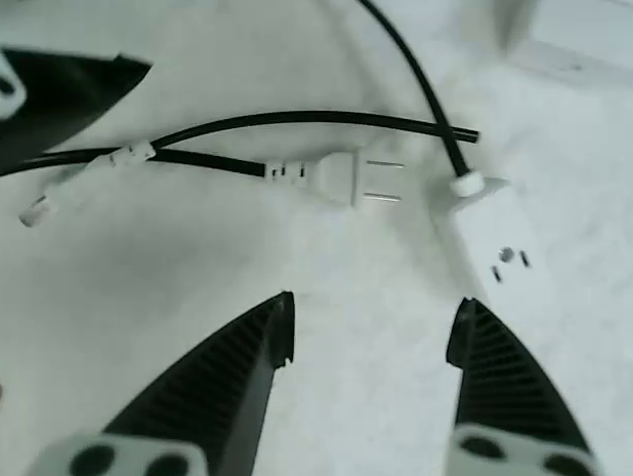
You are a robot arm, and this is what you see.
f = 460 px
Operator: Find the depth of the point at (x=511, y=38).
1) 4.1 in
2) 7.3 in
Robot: 2
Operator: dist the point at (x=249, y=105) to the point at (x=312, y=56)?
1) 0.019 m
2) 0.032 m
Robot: 2
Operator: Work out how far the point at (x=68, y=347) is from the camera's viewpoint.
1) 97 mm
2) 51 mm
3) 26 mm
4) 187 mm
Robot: 4
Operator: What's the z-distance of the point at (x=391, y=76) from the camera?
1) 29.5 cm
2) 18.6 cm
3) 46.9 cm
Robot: 2
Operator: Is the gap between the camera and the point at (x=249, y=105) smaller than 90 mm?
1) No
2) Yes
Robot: 1
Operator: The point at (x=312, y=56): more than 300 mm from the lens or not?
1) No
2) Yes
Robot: 1
